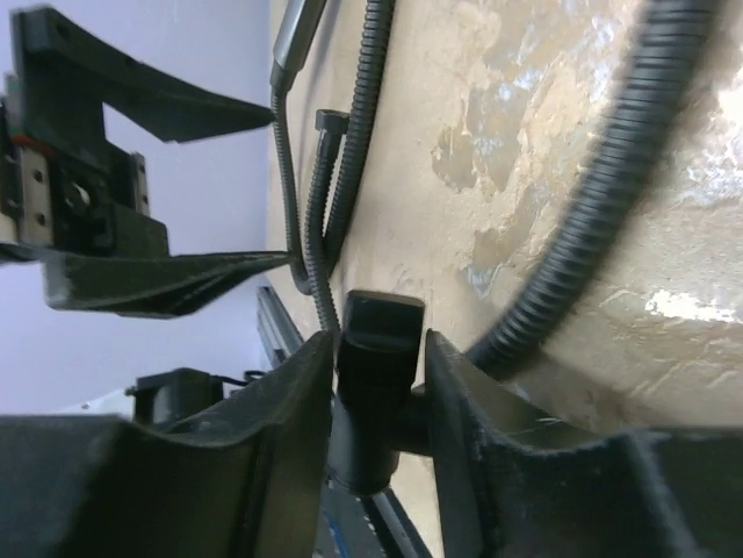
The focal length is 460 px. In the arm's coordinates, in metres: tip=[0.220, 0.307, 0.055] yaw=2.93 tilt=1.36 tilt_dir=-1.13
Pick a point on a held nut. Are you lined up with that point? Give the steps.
Held nut: at (381, 314)
Spot straight below the gripper: (478, 337)
Gap right in the image ~ 0.011 m (as if seen from straight overhead; perspective puts the point's pixel left of the landing spot)
Gap up in the image ~ 0.009 m
Image right, in the arm's axes = (cos(yaw), sin(yaw)) = (cos(2.93), sin(2.93)) = (-0.978, 0.210)
Image up, in the arm's axes = (-sin(yaw), cos(yaw)) = (-0.210, -0.978)
Move = gap right * image right + gap up * image up = 0.011 * (-0.978, 0.210) + 0.009 * (-0.210, -0.978) = (-0.013, -0.006) m
Target = tip + move = (0.220, 0.307) + (-0.013, -0.006) = (0.207, 0.301) m
Distance to move = sqrt((-0.013)**2 + (-0.006)**2) = 0.014 m
Lined up (within 0.02 m)? 0.014 < 0.02, so yes
